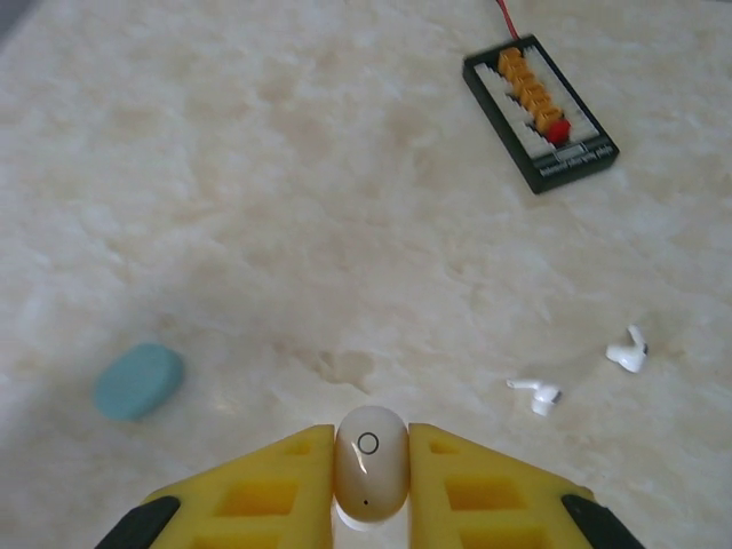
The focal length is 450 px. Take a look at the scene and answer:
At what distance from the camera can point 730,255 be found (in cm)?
31.6

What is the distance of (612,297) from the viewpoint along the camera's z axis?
12.38 inches

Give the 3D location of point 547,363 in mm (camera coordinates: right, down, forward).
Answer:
(122, 57, 303)

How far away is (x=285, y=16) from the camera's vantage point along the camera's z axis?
18.48 inches

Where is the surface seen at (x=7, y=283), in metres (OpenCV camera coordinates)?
(-0.309, 0.003, 0.383)

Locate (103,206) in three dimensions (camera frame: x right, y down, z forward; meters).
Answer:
(-0.237, -0.066, 0.402)

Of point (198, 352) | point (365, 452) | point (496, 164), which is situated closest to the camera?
point (365, 452)

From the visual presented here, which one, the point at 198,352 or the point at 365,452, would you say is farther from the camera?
the point at 198,352

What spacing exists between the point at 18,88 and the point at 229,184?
29.4 centimetres

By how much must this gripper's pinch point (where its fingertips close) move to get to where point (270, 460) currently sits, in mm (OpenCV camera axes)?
(-17, -5, -18)

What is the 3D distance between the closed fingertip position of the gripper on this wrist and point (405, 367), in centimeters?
22.4

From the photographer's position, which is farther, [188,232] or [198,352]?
[188,232]

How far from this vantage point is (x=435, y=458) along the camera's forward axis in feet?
0.247

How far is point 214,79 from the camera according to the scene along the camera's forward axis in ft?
1.466

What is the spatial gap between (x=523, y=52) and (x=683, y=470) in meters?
0.340

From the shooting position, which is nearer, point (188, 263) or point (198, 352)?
point (198, 352)

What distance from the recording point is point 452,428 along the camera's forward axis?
0.967 feet

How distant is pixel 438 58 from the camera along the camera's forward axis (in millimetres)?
420

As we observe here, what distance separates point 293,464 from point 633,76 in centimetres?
44.6

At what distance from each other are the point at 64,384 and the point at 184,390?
0.324 ft

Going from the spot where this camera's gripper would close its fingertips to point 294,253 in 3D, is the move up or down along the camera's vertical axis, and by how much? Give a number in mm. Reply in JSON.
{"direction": "up", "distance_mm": 56}

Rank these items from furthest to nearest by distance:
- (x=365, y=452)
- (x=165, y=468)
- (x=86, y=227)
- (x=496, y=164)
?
(x=86, y=227) → (x=496, y=164) → (x=165, y=468) → (x=365, y=452)

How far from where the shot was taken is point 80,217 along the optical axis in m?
0.401

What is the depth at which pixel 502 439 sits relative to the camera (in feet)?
0.945

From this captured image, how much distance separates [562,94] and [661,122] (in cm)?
8.5

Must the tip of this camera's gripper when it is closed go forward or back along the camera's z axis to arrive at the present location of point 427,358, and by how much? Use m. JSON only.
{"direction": "forward", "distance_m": 0.221}

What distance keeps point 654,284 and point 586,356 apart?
0.245 feet
